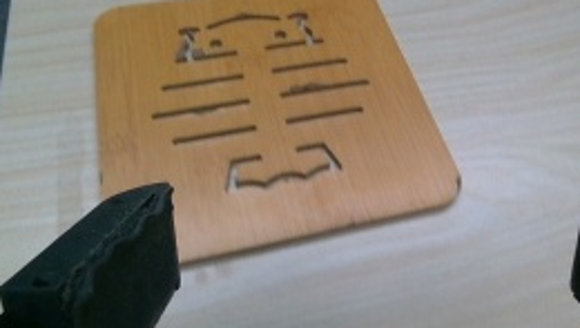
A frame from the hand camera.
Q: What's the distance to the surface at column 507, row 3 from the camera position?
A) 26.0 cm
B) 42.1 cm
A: A) 26.0 cm
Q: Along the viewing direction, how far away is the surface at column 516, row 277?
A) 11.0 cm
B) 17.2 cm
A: B) 17.2 cm
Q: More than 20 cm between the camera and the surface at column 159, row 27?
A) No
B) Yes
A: B) Yes
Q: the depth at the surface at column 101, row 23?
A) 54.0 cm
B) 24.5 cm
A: B) 24.5 cm
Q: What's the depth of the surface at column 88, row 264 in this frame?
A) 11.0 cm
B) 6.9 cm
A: B) 6.9 cm
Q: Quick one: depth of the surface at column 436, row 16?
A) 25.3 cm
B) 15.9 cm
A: A) 25.3 cm
